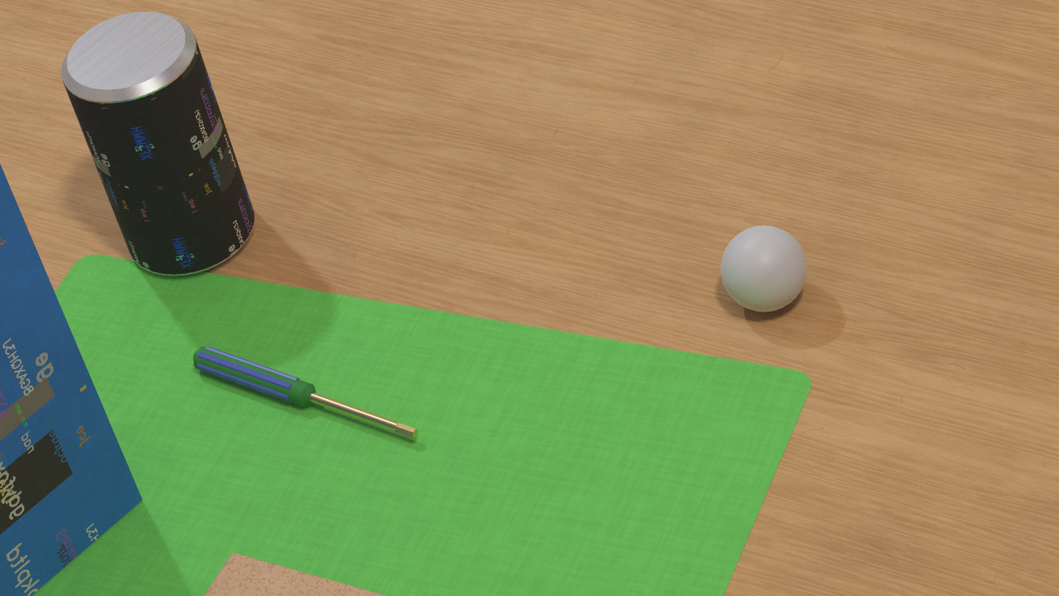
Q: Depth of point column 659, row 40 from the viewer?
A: approx. 1.33 metres
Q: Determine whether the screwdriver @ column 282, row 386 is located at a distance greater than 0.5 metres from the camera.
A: yes
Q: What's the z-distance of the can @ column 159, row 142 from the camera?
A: approx. 1.20 metres
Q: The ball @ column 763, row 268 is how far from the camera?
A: approx. 1.15 metres
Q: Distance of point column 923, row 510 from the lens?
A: approx. 1.08 metres
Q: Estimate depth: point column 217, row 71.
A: approx. 1.38 metres
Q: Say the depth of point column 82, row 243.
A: approx. 1.30 metres
